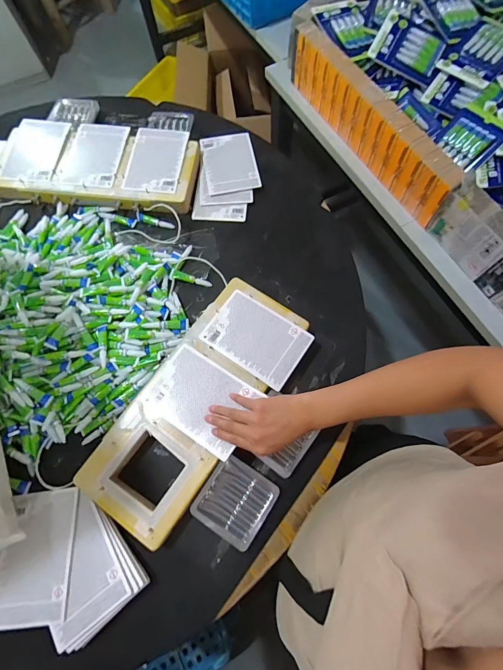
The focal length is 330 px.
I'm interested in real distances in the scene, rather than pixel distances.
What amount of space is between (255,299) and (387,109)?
0.473m

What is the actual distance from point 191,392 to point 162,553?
0.245m

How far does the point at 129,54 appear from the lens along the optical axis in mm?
2012

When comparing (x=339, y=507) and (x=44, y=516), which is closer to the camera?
(x=339, y=507)

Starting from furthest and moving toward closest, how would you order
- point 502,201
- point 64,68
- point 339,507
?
point 64,68 > point 502,201 > point 339,507

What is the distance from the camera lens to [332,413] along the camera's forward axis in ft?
1.466

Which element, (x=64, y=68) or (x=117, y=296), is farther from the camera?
(x=64, y=68)

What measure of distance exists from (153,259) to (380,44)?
66.7cm

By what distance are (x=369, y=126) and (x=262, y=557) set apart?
0.811 m

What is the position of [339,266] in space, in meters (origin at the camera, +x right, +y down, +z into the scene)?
(0.178, -0.139, 0.666)

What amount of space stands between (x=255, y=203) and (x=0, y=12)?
2094 mm

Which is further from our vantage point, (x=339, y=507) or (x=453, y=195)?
(x=453, y=195)

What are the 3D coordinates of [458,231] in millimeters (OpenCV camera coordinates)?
(384, -192, 605)

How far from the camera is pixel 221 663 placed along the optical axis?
725mm

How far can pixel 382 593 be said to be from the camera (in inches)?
9.37

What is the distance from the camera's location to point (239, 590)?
50.6 cm

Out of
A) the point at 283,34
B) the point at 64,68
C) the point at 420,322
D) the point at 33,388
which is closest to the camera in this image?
the point at 33,388

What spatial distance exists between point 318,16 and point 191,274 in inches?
25.80

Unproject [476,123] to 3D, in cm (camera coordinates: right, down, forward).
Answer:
(43.2, -40.5, 62.1)

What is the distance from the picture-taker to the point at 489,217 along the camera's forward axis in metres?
0.544

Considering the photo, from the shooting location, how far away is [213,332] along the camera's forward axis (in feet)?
1.915

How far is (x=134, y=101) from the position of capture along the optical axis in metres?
0.819

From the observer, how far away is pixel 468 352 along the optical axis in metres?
0.384
